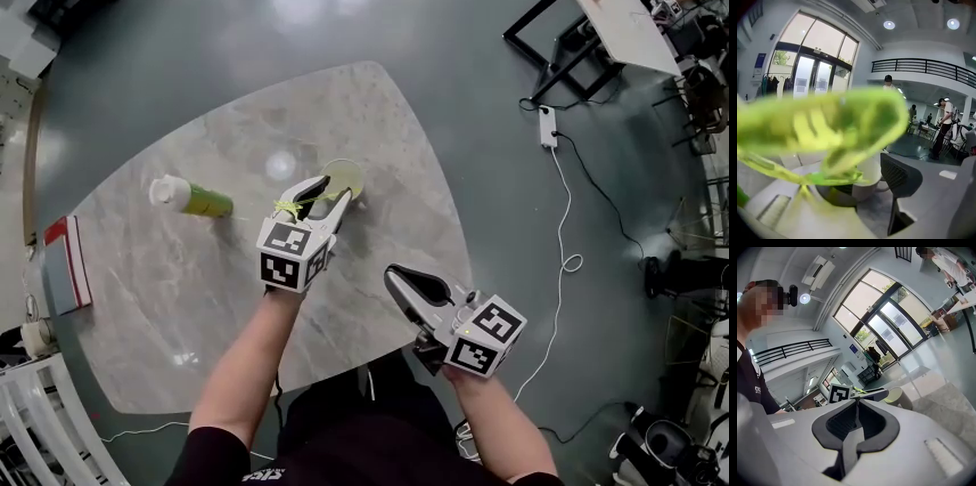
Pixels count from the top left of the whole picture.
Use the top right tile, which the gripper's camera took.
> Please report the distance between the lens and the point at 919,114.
538.6 centimetres
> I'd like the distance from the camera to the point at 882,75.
329.4 centimetres
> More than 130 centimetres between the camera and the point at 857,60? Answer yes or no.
yes
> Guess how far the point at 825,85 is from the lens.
281.4 centimetres
